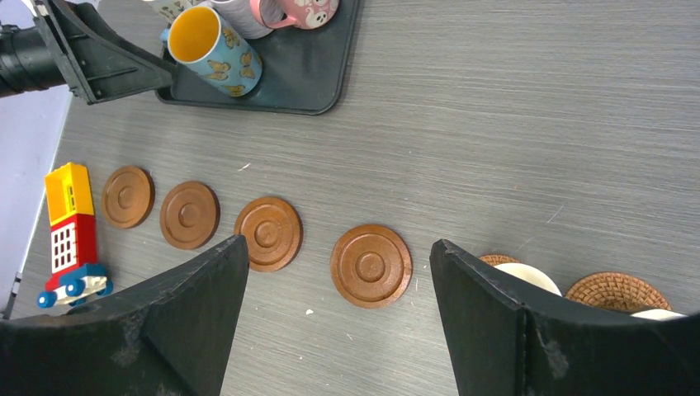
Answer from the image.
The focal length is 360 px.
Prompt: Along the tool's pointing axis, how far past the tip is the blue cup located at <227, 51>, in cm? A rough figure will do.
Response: around 38 centimetres

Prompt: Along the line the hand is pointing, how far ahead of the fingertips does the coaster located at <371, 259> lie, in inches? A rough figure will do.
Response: around 6 inches

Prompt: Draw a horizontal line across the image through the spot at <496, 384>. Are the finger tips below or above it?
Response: above

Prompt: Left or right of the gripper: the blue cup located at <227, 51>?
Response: left

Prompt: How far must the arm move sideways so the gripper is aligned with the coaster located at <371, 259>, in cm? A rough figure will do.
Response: 4 centimetres to the right

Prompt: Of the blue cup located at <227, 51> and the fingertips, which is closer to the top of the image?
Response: the blue cup located at <227, 51>

